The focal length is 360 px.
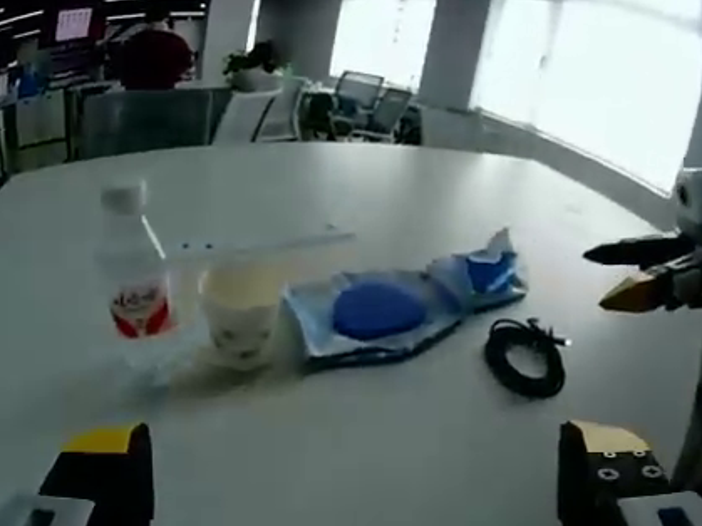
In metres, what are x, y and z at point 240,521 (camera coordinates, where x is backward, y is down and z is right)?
(-0.191, 0.180, -0.080)

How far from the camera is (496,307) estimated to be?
43.5cm

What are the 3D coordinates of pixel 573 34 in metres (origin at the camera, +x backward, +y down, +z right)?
(-1.741, -1.622, 1.542)

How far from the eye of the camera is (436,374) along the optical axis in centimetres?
33.3

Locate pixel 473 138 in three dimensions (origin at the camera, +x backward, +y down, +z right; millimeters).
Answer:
(-2135, -822, 796)

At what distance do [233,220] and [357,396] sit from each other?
0.37 metres

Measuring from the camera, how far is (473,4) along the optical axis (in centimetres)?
233.8

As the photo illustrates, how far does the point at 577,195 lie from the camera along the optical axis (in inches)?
39.96

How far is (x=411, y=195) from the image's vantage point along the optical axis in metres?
0.73

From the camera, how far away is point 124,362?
0.29m

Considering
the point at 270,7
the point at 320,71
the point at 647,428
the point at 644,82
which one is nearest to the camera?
the point at 647,428

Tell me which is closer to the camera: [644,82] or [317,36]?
[644,82]

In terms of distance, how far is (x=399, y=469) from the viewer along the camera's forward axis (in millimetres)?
243

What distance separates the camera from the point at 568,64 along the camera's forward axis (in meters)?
1.86

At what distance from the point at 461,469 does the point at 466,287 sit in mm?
234

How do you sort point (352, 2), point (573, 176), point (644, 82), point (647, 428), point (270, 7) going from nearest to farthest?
point (647, 428)
point (644, 82)
point (573, 176)
point (352, 2)
point (270, 7)

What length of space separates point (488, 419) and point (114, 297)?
331 mm

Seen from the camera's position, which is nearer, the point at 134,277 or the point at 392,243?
the point at 134,277

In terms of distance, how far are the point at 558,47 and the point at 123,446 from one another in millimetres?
2875

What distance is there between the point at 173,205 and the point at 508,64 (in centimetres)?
278.6

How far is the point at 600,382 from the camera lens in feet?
1.07

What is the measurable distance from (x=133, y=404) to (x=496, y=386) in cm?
34.8

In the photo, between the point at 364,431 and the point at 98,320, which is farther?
the point at 98,320
